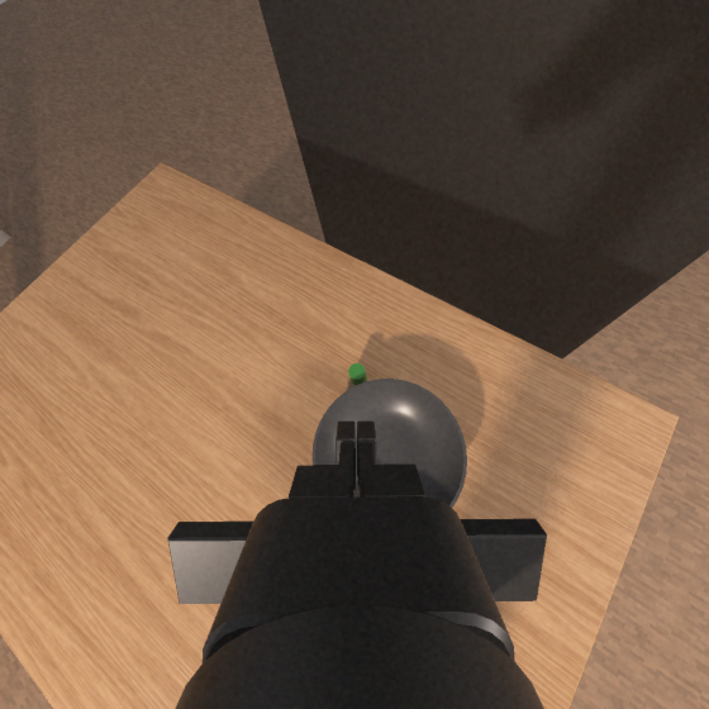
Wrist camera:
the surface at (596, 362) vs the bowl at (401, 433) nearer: the bowl at (401, 433)
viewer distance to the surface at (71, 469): 38.3 cm
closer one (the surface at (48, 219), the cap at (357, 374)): the cap at (357, 374)
